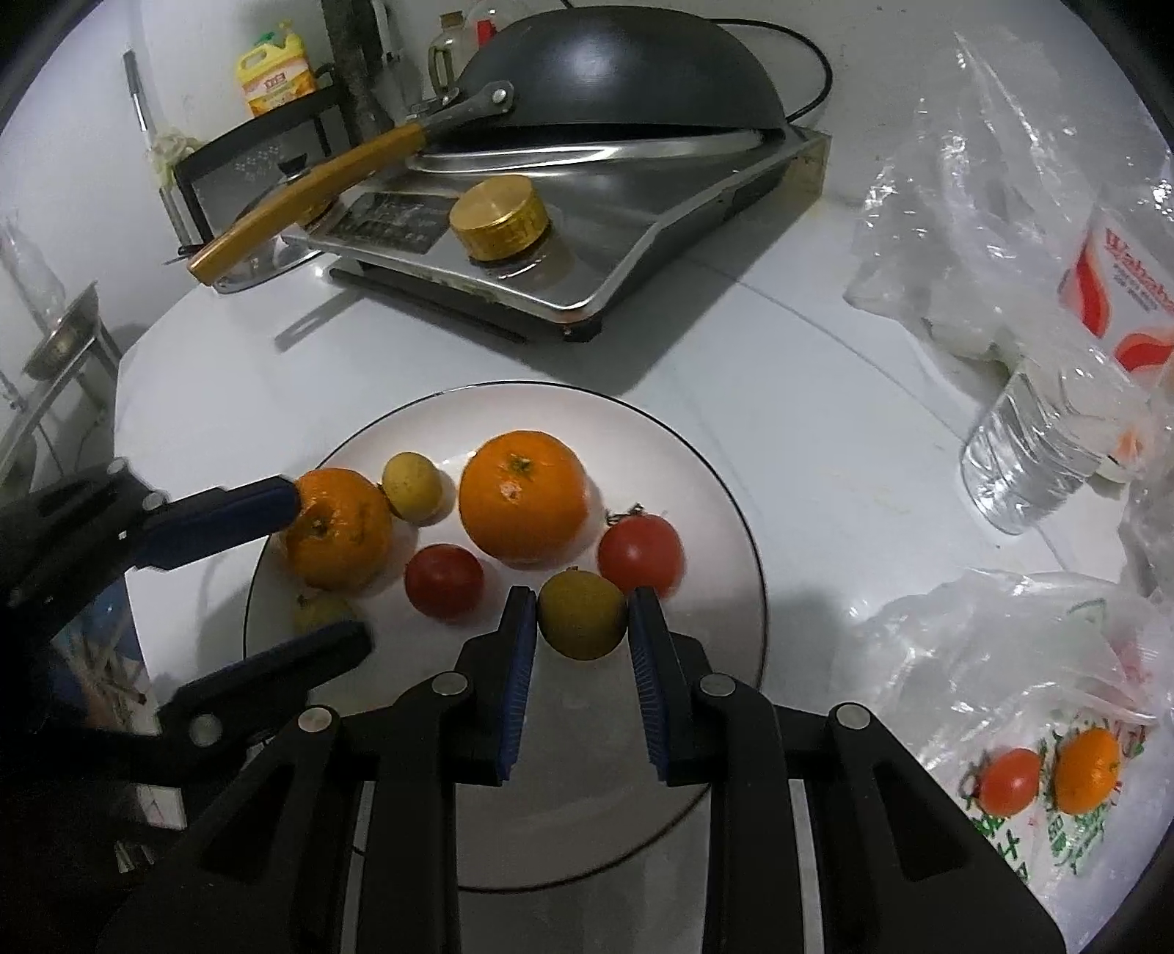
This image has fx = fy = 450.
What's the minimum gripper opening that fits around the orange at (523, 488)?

roughly 4.1 centimeters

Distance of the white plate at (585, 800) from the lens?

10.9 centimeters from the camera.

